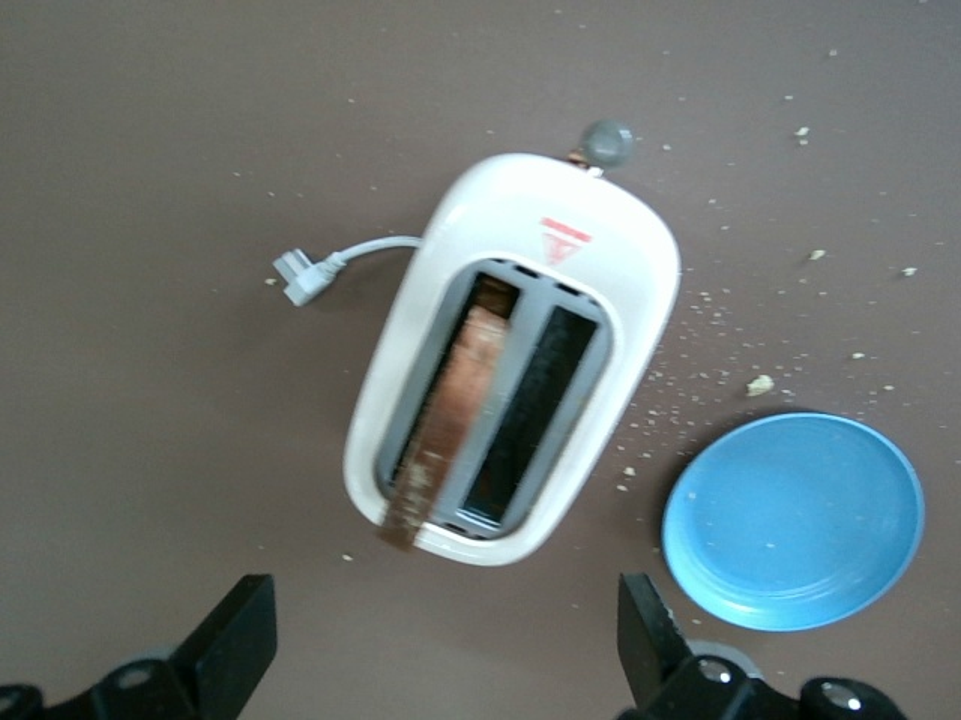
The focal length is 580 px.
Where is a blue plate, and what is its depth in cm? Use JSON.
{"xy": [796, 518], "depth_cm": 47.6}
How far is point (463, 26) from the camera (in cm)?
39.1
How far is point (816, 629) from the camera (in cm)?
51.3
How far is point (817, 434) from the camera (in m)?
0.447
